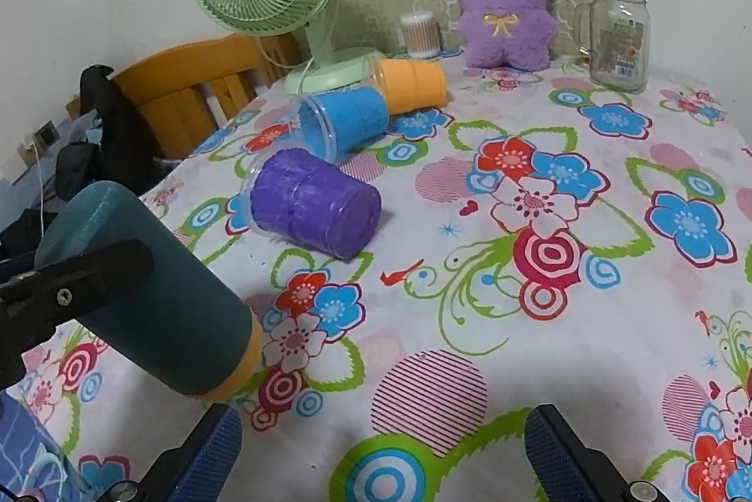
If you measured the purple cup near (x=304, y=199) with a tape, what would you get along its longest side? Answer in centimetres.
9.7 centimetres
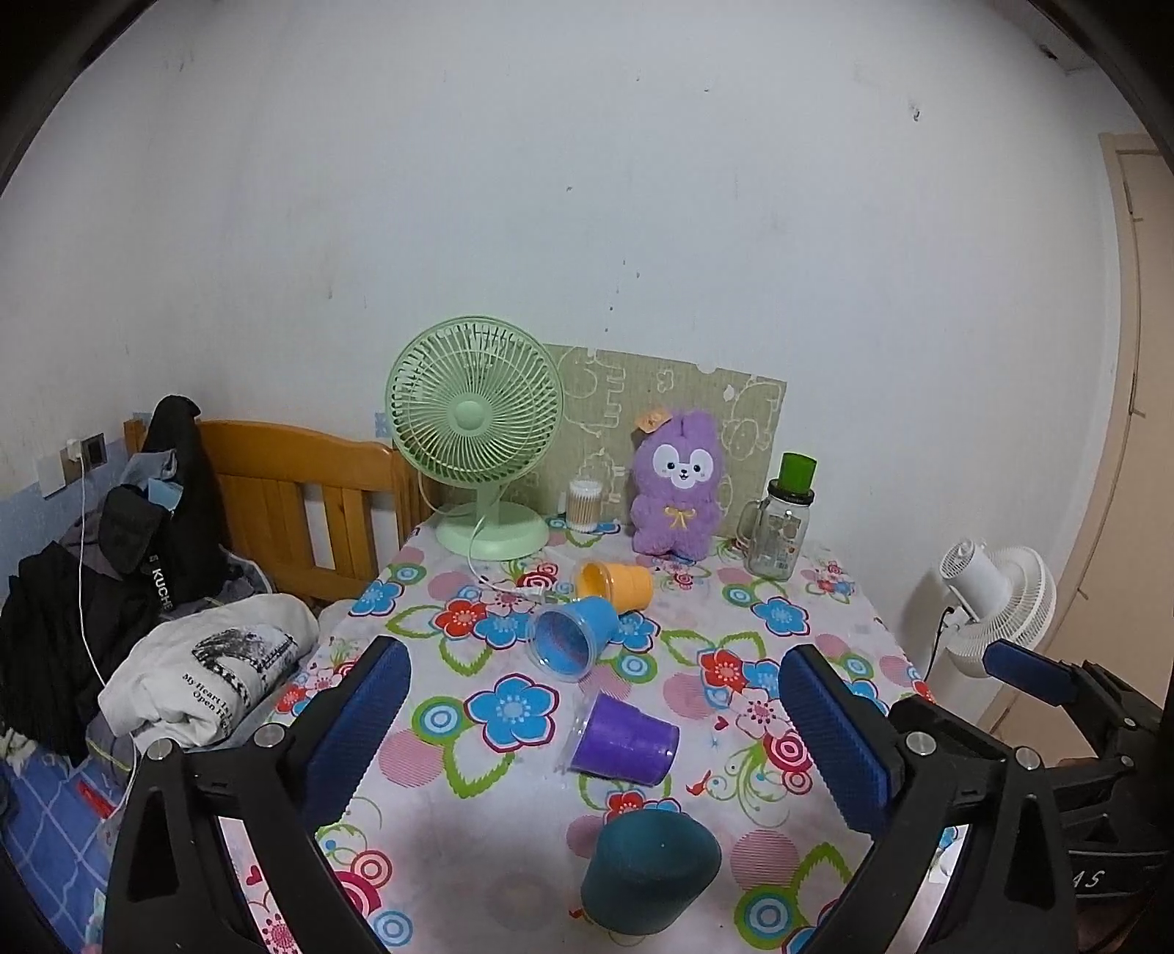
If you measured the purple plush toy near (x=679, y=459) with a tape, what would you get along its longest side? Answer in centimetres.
21.7 centimetres
